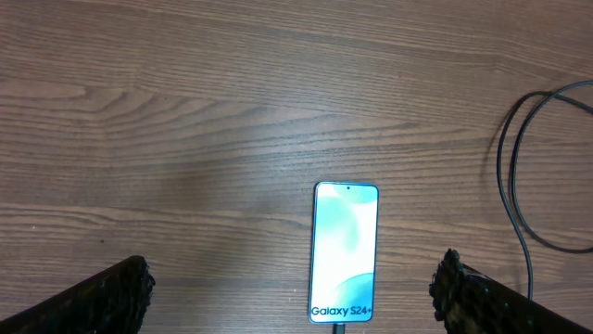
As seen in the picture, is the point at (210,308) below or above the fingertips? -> below
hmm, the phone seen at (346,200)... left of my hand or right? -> right
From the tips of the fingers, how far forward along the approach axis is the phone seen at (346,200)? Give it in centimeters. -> 22.1
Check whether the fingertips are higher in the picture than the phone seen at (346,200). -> no
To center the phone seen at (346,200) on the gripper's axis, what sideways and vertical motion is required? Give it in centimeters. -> right 5.7 / down 11.3
